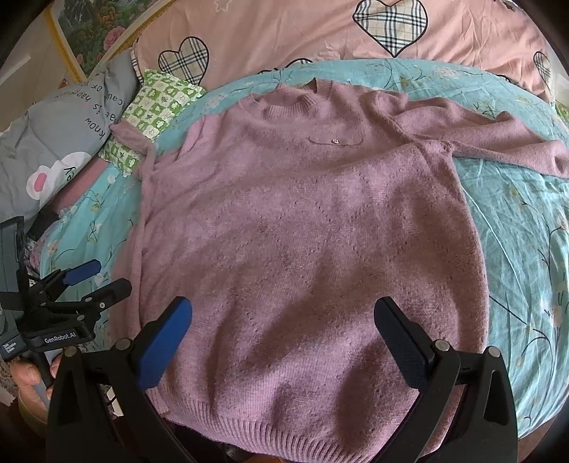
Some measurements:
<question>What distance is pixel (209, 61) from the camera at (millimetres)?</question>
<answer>446 mm</answer>
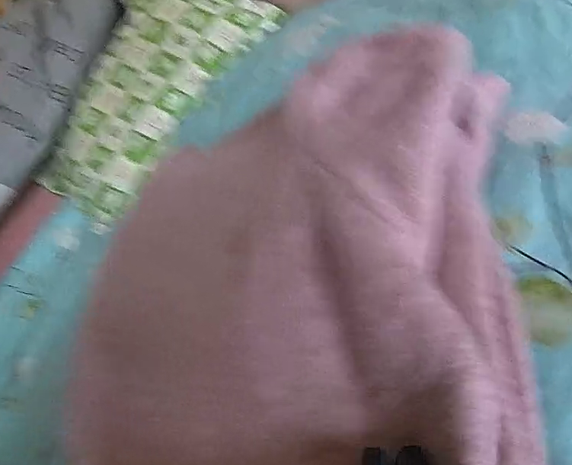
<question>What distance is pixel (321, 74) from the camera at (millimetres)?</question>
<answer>251 mm</answer>
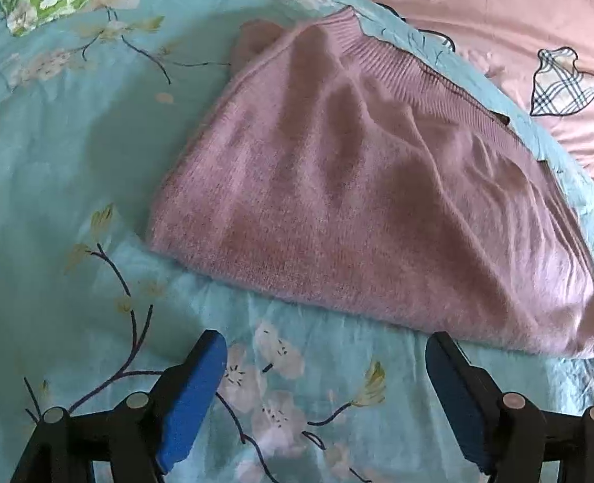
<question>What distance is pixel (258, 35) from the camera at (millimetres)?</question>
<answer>244 mm</answer>
